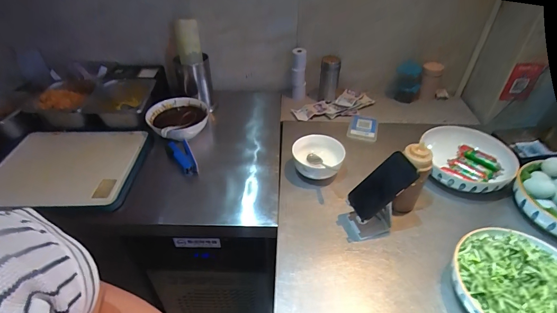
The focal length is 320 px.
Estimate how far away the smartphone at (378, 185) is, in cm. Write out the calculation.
Opposite edges: (354, 210), (410, 162)
Real size across the view ≈ 14.9 cm
Size in the image = sqrt((410 - 354)^2 + (210 - 162)^2) = 74 px
Distance = focal length * real size / size in the image = 320 * 14.9 / 74 = 64.4 cm
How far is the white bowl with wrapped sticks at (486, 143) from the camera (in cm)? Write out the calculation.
Opposite edges: (419, 141), (515, 176)
Real size across the view ≈ 26.2 cm
Size in the image = sqrt((515 - 419)^2 + (176 - 141)^2) = 102 px
Distance = focal length * real size / size in the image = 320 * 26.2 / 102 = 82.2 cm
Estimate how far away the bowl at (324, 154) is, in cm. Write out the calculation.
Opposite edges: (291, 152), (345, 152)
Real size across the view ≈ 13.9 cm
Size in the image = 345 - 291 = 54 px
Distance = focal length * real size / size in the image = 320 * 13.9 / 54 = 82.4 cm
